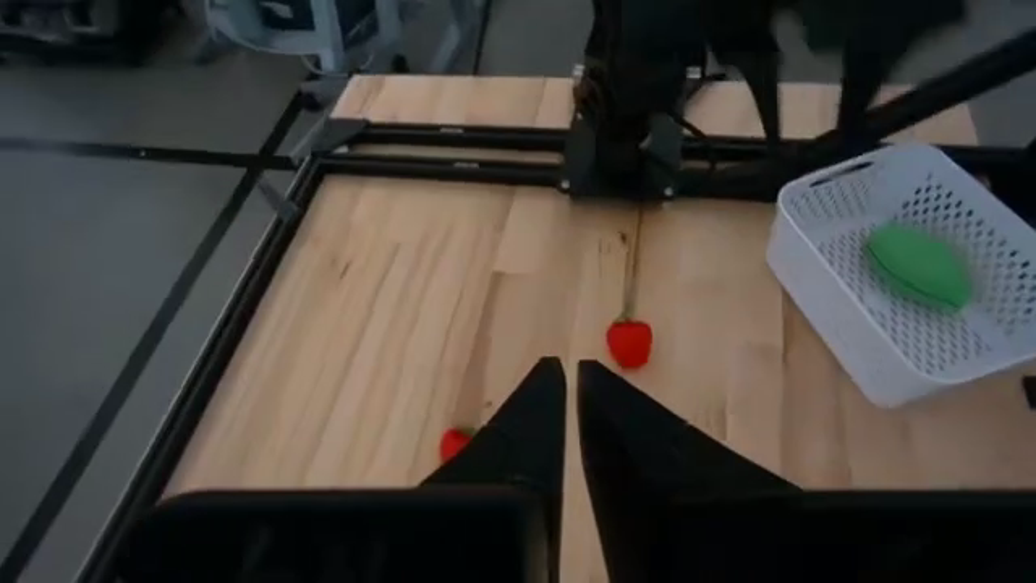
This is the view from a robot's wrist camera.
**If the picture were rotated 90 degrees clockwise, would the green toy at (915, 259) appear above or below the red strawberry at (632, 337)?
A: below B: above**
A

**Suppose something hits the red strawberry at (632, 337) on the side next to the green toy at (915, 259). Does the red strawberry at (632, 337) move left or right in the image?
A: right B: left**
B

